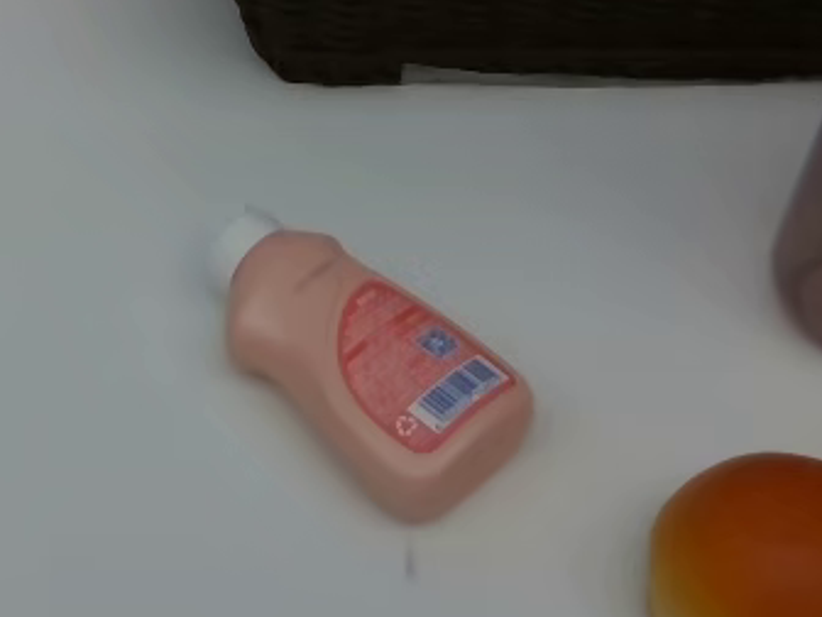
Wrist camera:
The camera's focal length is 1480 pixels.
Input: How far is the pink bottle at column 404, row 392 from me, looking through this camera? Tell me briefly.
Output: Around 0.41 m.
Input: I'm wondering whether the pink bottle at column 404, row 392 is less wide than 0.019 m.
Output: nope
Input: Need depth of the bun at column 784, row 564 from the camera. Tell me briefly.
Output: That's 0.36 m.
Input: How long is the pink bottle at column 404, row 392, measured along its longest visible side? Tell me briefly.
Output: That's around 0.11 m.
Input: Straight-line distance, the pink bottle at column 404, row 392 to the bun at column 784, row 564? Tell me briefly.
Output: They're about 0.11 m apart.
